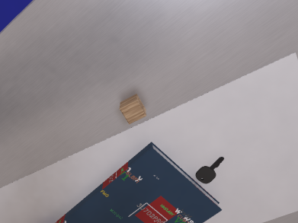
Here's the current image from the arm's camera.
which one closer to camera, the book at (137, 212) or the block at (133, 109)? The block
Is point (71, 211) further away from the camera than point (99, 55)? Yes
So how far away from us is the key at (208, 172) in this picture? [m] 0.437 m
